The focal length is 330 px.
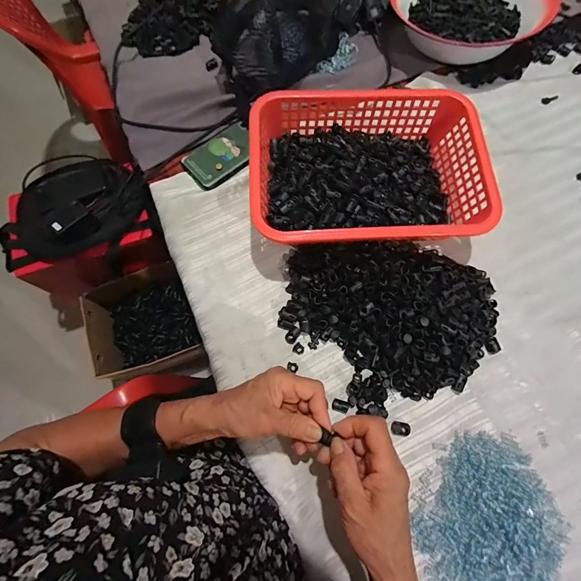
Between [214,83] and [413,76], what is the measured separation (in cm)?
33.1

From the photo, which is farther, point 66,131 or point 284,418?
point 66,131

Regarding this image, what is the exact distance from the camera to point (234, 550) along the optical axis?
261mm

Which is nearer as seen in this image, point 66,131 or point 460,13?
point 460,13

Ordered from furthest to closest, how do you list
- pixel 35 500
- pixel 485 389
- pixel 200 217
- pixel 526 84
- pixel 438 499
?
pixel 526 84
pixel 200 217
pixel 485 389
pixel 438 499
pixel 35 500

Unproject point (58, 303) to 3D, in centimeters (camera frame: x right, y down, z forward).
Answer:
(-63.0, 3.6, 88.4)

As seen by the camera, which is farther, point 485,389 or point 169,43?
point 169,43

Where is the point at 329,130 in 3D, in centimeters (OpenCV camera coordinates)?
(5.7, -23.4, 47.6)

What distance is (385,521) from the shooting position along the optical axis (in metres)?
0.256

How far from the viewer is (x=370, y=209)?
0.425 meters

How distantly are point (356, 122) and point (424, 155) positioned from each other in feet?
0.369

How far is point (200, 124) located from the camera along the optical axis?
20.44 inches

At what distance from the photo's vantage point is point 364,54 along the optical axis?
56.1 centimetres

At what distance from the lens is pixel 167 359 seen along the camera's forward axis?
739 mm

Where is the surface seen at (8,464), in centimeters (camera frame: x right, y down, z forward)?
(-21.8, 13.4, 25.2)

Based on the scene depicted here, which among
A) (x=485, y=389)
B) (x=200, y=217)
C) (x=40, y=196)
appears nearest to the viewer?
(x=485, y=389)

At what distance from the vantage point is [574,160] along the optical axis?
1.622 feet

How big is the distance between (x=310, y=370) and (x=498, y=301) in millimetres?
264

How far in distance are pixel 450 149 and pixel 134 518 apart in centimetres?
54.4

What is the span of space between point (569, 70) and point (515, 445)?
2.005 feet

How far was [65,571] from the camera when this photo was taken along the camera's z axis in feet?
0.600

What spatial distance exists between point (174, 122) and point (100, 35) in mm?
252

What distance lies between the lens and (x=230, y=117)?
51.7cm
